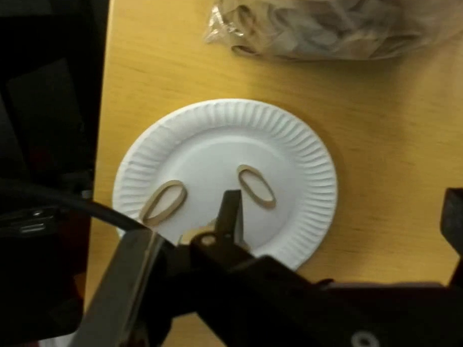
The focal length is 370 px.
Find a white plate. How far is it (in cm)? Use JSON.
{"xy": [222, 134], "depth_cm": 35.5}
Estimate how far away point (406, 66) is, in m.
0.38
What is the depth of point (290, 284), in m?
0.09
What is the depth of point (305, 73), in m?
0.36
